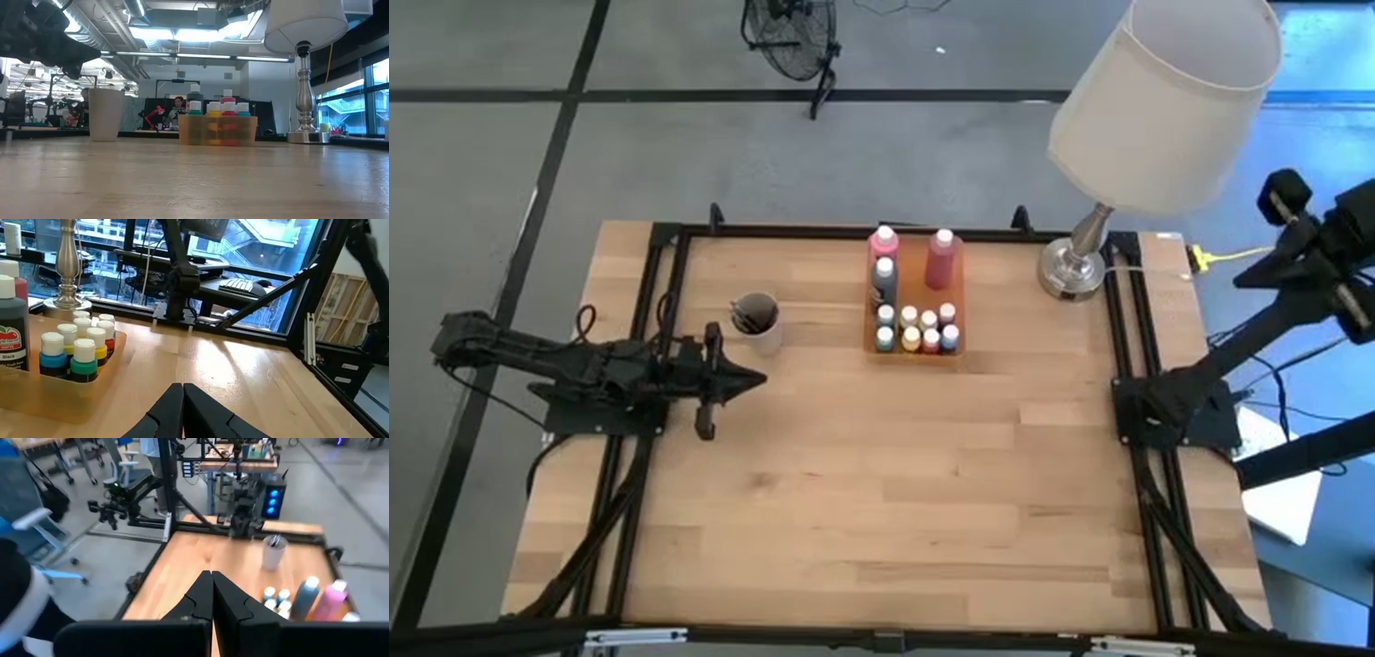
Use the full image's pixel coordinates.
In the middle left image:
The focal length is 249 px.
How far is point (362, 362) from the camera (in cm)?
72.2
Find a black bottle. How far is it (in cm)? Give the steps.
Position in the image: (4, 325)
Edge pixels: (2, 274), (4, 366)
Size in pixels = √((4 - 2)² + (366 - 274)²) = 92 px
True size ≈ 10.8 cm
Distance from the camera = focal length · true size / size in pixels = 249 · 10.8 / 92 = 29.2 cm
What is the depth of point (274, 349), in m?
0.705
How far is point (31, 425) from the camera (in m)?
0.306
